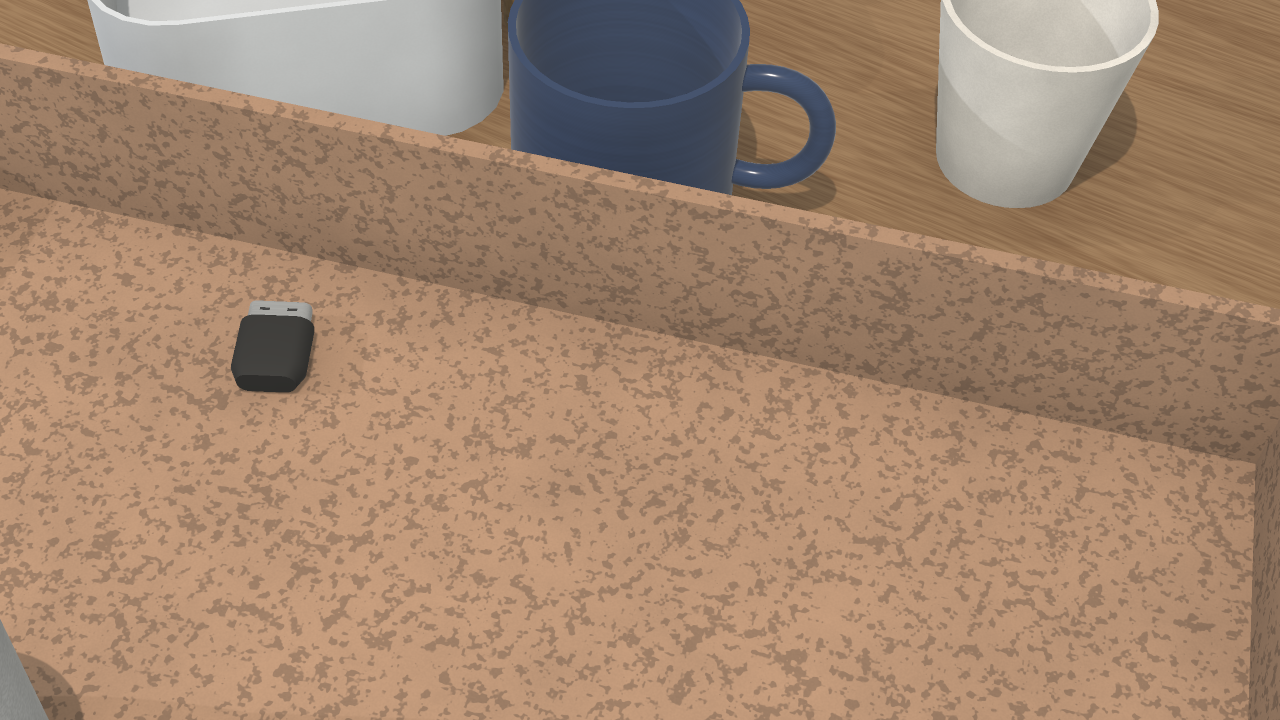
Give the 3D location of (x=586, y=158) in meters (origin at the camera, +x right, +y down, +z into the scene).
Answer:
(-0.019, -0.073, 0.623)

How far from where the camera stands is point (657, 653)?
558 mm

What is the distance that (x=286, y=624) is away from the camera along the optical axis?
1.834 ft

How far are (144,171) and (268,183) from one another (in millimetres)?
52

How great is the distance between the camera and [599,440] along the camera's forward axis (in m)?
0.611

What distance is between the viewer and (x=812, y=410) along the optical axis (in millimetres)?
624

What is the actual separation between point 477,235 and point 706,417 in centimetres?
10.7

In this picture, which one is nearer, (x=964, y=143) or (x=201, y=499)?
(x=201, y=499)

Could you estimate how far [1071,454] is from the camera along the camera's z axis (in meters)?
0.616

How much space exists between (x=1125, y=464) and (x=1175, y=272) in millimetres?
105

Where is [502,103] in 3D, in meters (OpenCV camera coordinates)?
(-0.058, -0.109, 0.726)

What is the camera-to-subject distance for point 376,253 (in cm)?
65.1

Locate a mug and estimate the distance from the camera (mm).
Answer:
(648, 70), 699 mm

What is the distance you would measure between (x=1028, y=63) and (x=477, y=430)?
24.2 cm

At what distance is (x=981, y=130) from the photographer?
667mm

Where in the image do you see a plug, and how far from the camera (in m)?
(273, 346), 0.618 m

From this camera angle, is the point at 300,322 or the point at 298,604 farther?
the point at 300,322

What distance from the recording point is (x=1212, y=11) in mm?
784
